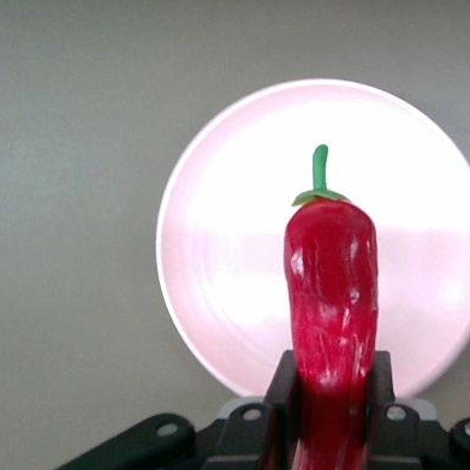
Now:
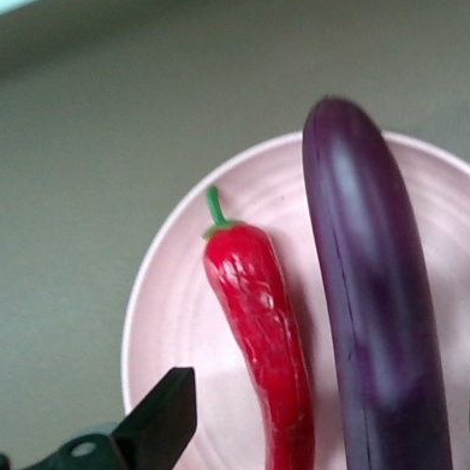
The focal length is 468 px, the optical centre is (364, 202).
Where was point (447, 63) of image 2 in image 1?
[446, 49]
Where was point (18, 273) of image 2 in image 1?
[58, 119]
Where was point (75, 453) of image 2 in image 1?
on the gripper
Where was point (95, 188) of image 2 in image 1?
[141, 66]
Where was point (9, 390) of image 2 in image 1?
[35, 211]
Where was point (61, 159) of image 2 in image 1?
[114, 33]
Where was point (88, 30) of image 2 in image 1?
out of view
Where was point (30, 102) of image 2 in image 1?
out of view
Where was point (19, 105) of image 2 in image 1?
out of view
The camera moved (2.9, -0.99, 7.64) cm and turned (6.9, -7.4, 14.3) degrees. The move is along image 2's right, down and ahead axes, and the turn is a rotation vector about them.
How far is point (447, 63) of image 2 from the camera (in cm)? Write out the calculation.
In image 1: (446, 49)
Lens distortion: small
Corrected for the turn = (446, 49) rotated by (-6.9, 7.4, -14.3) degrees = (472, 83)
Parallax in x = 472 - 447 = 25 px
Pixels from centre = 472 - 364 = 108 px
Depth = (focal length * move right - pixels from centre * move ahead) / parallax = (468 * 2.9 - 108 * 7.64) / 25 = (1357.2 - 825.12) / 25 = 532.08 / 25 = 21.3 cm
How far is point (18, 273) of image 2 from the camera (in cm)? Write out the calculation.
In image 1: (58, 119)
Lens distortion: small
Corrected for the turn = (58, 119) rotated by (-6.9, 7.4, -14.3) degrees = (135, 244)
Parallax in x = 135 - 18 = 117 px
Pixels from centre = 135 - 364 = -229 px
Depth = (focal length * move right - pixels from centre * move ahead) / parallax = (468 * 2.9 - (-229) * 7.64) / 117 = (1357.2 - (-1749.56)) / 117 = 3106.76 / 117 = 26.6 cm
